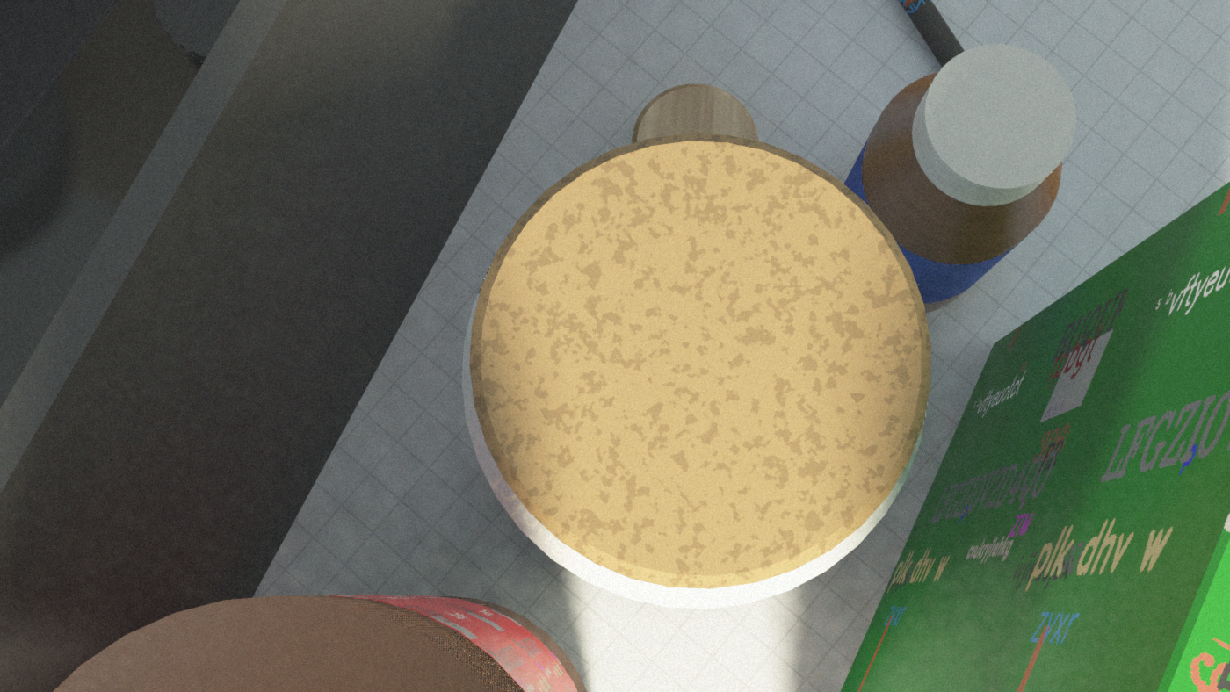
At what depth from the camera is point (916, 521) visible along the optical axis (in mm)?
367

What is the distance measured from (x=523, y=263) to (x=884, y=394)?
6.3cm

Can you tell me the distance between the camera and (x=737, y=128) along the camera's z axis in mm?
356

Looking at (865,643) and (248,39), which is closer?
(248,39)

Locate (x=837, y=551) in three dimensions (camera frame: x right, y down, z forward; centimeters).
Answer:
(3.8, 3.5, 24.7)

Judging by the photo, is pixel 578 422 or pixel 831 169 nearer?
pixel 578 422

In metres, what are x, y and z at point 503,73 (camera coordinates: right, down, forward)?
(-0.027, -0.067, 0.356)

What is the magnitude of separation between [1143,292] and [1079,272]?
134 mm

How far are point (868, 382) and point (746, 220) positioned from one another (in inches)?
1.31

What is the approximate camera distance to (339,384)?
349 millimetres

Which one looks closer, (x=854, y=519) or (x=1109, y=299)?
(x=854, y=519)

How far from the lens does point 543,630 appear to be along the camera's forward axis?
14.33 inches

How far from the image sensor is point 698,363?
234 mm

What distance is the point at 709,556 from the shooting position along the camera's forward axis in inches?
9.01

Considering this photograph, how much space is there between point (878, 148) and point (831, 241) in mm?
82

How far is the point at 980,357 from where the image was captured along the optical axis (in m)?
0.377

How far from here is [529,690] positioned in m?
0.224
